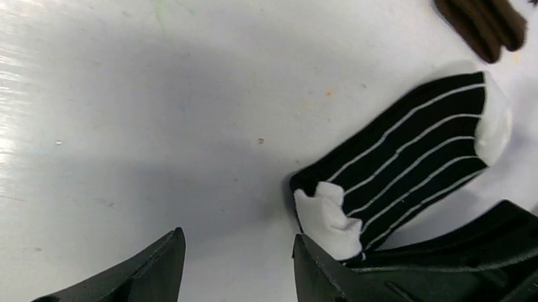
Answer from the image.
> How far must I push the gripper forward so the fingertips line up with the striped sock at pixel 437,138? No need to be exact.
Still 8 cm.
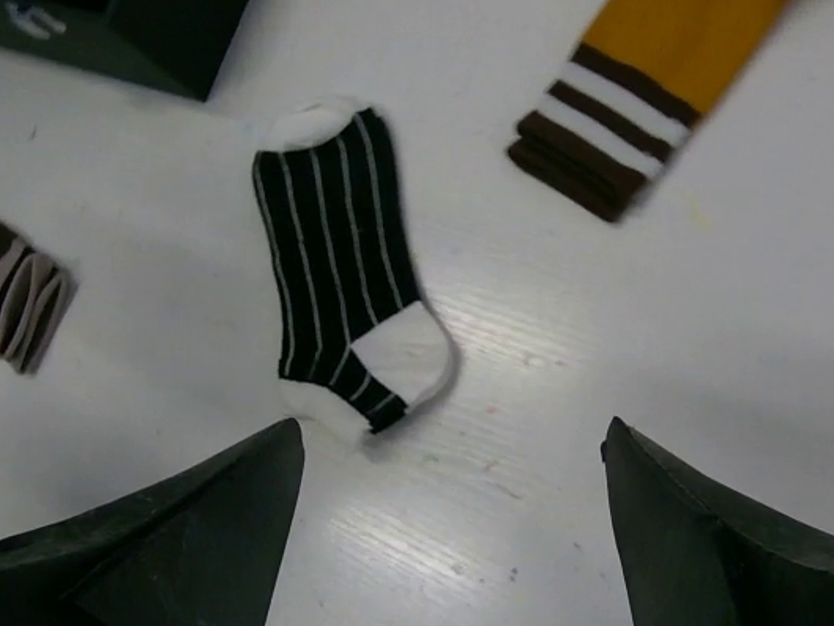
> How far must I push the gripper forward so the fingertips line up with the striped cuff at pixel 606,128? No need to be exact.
Still 20 cm.
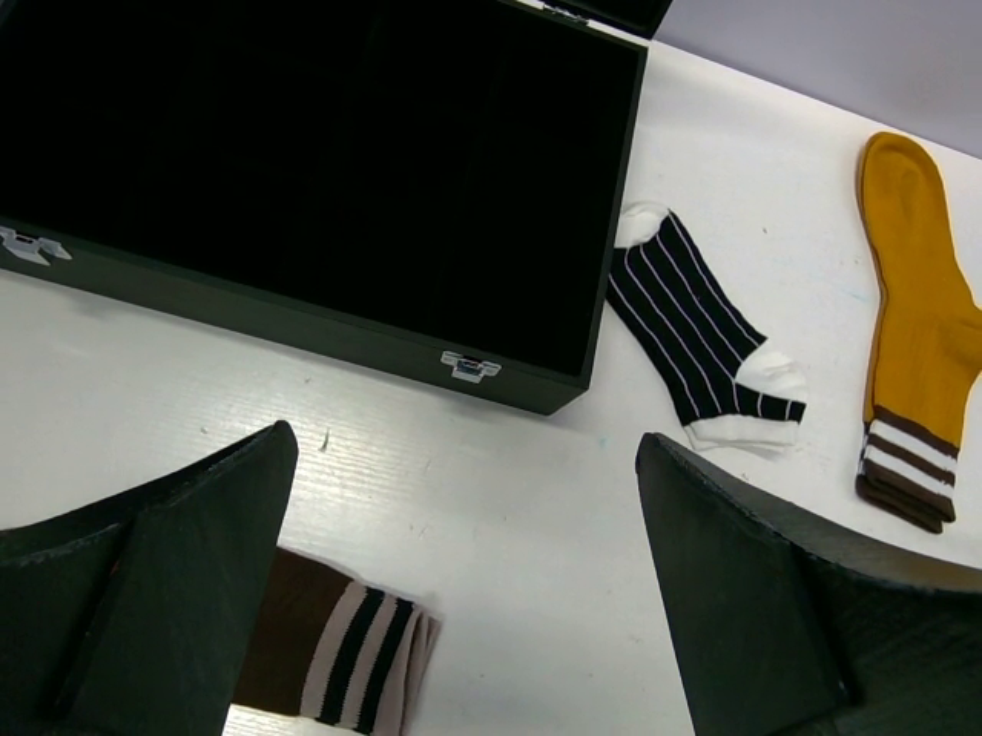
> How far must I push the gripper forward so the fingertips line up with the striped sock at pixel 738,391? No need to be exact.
Still 17 cm.
